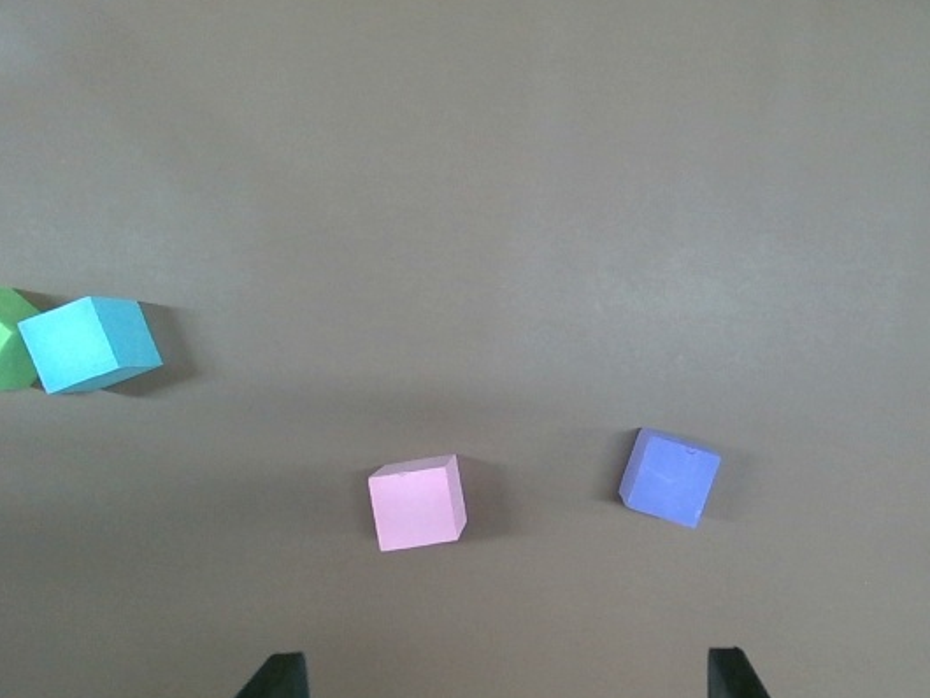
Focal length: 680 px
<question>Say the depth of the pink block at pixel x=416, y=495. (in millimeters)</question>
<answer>523 mm</answer>
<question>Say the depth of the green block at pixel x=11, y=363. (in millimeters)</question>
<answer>529 mm</answer>
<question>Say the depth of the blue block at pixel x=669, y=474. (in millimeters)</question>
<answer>519 mm</answer>
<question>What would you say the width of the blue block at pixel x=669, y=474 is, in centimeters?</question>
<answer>6.4 cm</answer>
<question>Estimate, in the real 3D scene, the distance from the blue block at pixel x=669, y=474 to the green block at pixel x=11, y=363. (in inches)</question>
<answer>20.6 in</answer>
